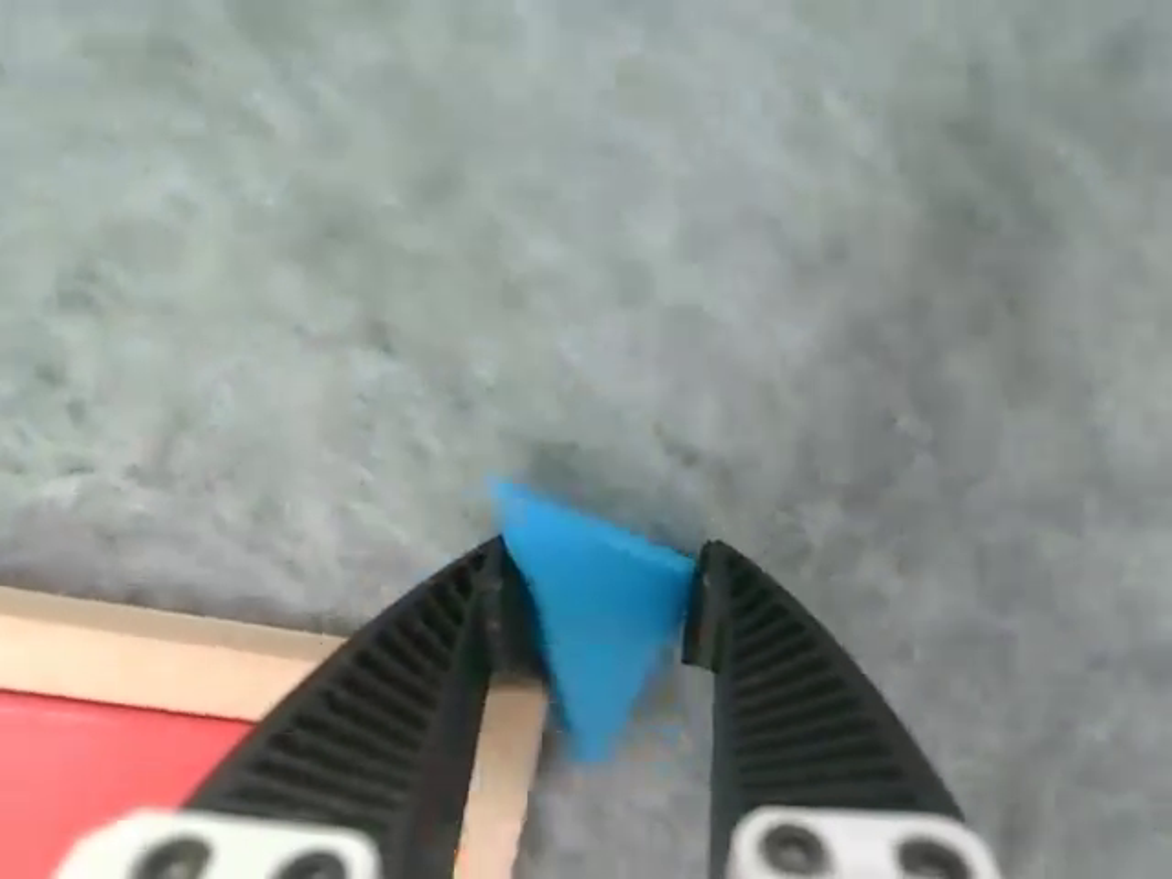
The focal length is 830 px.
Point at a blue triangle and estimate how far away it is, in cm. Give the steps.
Location: (608, 590)
Edges: (541, 624), (691, 577)
Size in the image = sqrt((691 - 541)**2 + (624 - 577)**2) = 157 px
Physical size ~ 2.2 cm
Distance from the camera = focal length * physical size / size in the image = 830 * 2.2 / 157 = 11.6 cm
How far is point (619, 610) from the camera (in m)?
0.117
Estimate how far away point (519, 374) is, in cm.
11.9
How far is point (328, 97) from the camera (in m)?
0.109
